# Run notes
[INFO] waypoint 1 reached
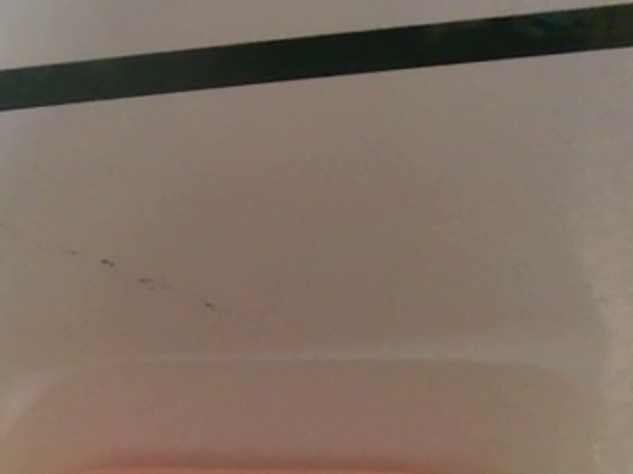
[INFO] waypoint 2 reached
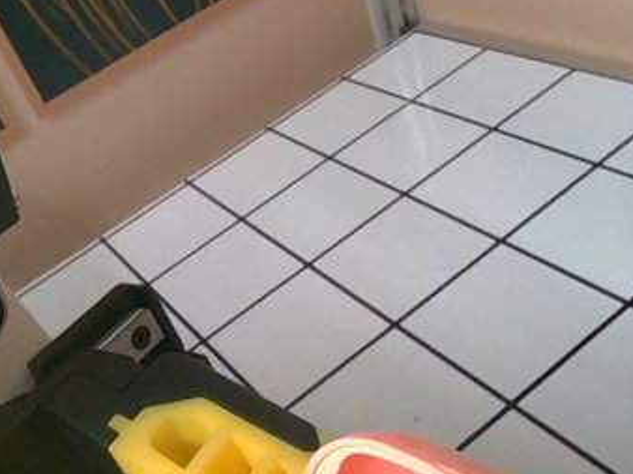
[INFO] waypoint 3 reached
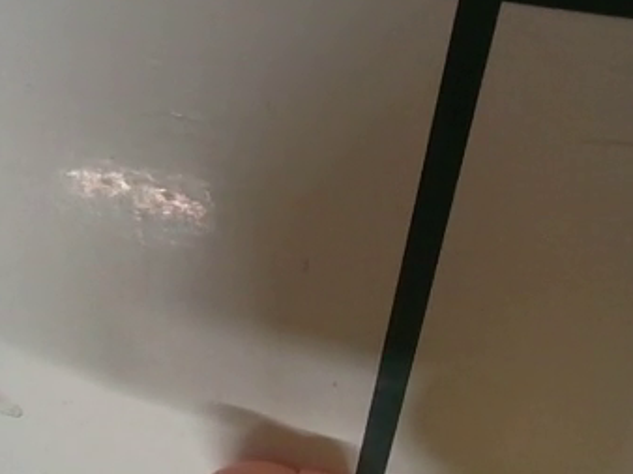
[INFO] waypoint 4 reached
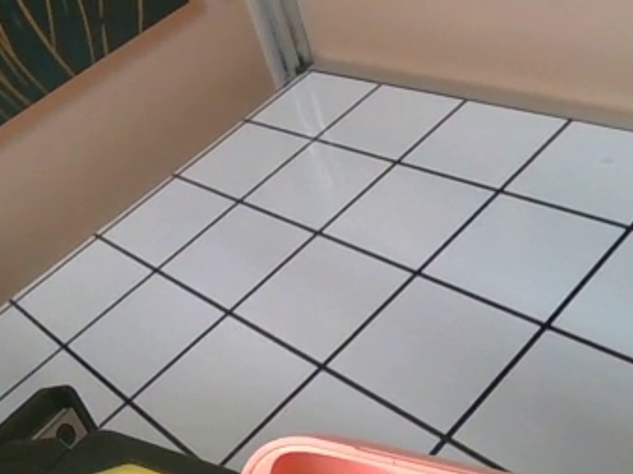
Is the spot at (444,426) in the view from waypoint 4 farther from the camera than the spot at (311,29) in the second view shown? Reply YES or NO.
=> NO
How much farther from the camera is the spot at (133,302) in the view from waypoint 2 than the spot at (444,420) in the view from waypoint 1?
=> 87 millimetres
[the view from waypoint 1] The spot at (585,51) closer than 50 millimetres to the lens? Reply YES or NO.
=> NO
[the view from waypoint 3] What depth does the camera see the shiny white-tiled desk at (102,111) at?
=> roughly 89 millimetres
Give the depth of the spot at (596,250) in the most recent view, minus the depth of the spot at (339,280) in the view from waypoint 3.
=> 415 millimetres
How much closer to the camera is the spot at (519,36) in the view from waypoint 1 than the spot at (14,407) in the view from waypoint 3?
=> 42 millimetres
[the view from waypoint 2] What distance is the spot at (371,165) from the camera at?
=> roughly 650 millimetres
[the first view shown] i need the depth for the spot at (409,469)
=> roughly 90 millimetres
